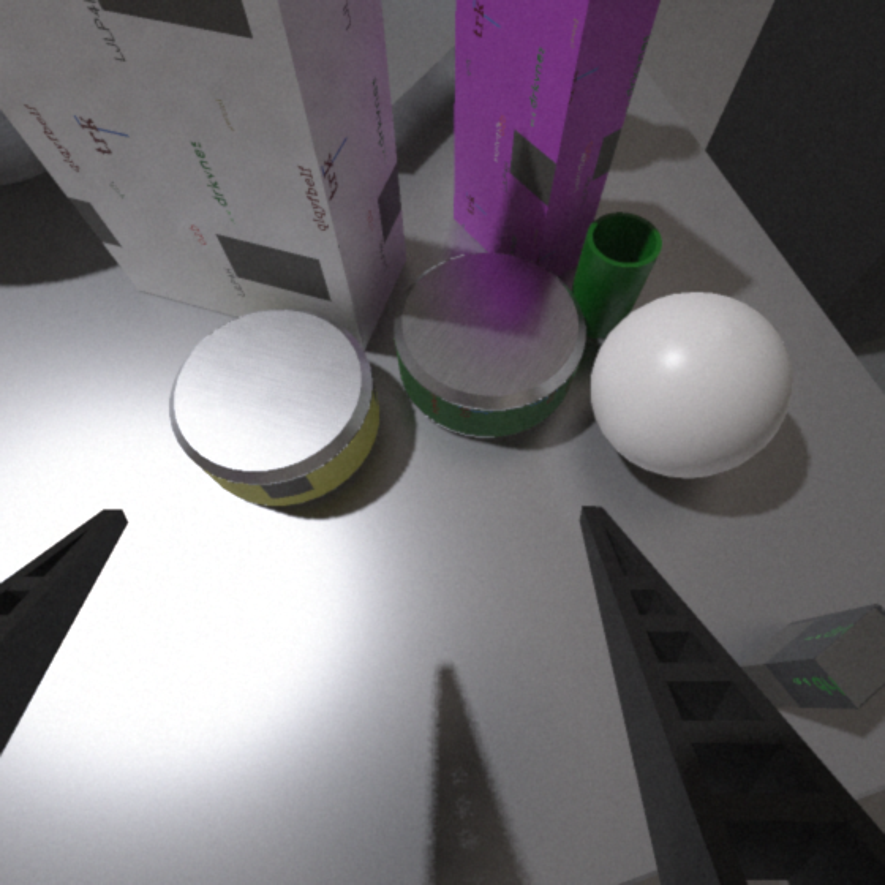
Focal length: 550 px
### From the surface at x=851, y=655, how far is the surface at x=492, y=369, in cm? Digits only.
15.4

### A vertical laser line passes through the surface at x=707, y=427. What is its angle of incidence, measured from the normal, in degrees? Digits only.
53

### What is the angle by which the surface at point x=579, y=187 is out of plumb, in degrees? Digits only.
0

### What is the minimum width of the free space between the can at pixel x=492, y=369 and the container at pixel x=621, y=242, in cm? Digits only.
0.7

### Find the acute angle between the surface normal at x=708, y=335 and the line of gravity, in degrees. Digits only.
9

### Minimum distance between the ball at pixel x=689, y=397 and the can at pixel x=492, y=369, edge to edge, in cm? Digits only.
0.6

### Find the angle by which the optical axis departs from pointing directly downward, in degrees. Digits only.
25

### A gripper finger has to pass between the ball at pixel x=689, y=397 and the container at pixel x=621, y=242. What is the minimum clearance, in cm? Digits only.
1.6

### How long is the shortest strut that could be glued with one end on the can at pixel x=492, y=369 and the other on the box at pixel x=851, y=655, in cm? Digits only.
12.4

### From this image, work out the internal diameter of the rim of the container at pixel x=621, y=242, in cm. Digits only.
2.8

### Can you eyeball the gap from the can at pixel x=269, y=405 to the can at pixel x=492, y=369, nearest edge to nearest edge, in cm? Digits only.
1.3

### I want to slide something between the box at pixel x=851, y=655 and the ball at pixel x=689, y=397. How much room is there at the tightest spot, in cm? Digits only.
5.9

